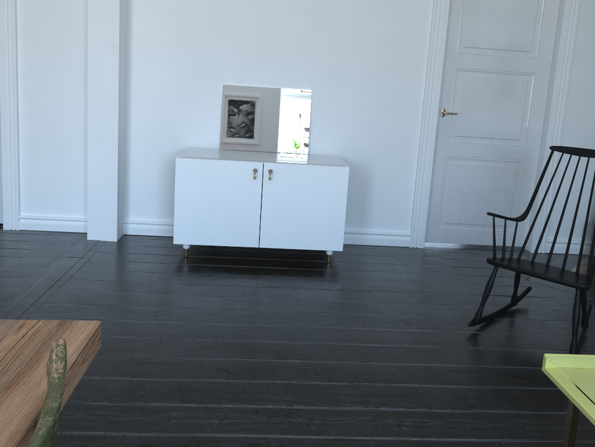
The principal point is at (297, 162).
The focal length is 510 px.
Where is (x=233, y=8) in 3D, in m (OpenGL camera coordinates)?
(-0.49, 1.17, -3.91)

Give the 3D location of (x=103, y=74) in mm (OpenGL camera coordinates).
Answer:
(-1414, 642, -3733)

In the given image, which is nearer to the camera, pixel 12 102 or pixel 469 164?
pixel 12 102

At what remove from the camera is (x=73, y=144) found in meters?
3.99

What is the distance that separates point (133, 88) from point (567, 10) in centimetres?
346

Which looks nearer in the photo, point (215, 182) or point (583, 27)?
point (215, 182)

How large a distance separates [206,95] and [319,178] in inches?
45.3

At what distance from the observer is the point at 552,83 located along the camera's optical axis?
163 inches

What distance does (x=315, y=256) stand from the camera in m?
3.89

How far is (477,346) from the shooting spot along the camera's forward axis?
8.71 ft

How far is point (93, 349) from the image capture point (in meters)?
1.13

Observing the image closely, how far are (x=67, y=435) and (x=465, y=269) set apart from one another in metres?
2.87

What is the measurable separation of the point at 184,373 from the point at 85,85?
254cm

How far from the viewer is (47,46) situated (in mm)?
3869

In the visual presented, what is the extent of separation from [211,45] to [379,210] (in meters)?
1.89

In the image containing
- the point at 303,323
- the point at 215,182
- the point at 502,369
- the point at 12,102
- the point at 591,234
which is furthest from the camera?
the point at 591,234

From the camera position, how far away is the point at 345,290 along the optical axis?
3.28 meters

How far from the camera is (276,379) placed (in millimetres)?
2239

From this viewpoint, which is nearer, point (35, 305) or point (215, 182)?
point (35, 305)

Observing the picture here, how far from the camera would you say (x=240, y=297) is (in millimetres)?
3072

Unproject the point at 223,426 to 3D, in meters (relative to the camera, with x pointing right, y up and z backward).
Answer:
(-0.28, -0.99, -1.91)

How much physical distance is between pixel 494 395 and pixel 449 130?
7.84 feet

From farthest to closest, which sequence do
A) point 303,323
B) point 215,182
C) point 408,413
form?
point 215,182
point 303,323
point 408,413
